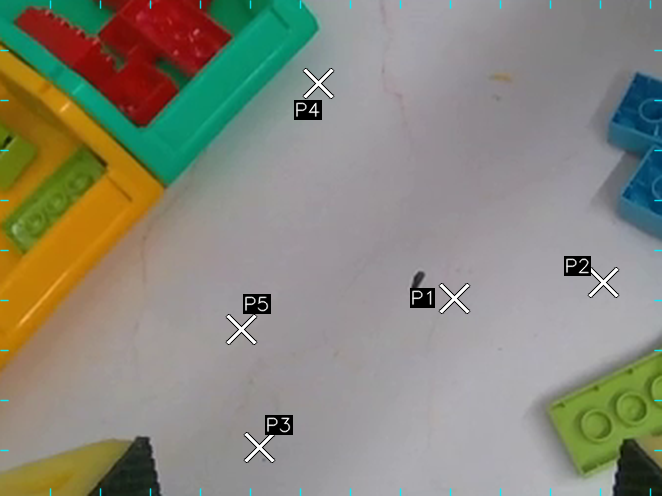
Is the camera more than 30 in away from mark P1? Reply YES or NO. NO.
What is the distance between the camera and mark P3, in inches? From where the picture was taken, mark P3 is about 14.4 in away.
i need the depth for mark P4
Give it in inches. The camera is separated from mark P4 by 17.1 in.
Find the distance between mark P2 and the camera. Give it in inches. The range from the camera to mark P2 is 13.8 in.
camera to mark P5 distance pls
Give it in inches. The distance between the lens and mark P5 is 15.4 in.
